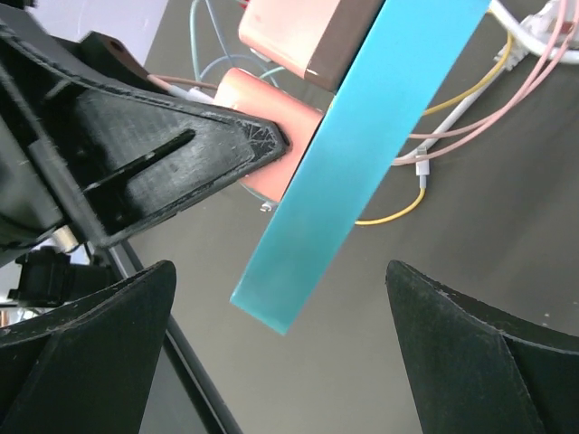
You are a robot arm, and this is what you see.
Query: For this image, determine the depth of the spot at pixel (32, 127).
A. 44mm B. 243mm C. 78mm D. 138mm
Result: D
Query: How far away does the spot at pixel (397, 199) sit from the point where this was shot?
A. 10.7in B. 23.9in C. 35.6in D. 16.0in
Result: A
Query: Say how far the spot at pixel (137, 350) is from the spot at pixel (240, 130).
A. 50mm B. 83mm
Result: B
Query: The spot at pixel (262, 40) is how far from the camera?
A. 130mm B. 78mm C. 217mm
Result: A
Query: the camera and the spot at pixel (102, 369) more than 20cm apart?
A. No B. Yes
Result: A
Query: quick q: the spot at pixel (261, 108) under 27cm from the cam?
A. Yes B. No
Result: A
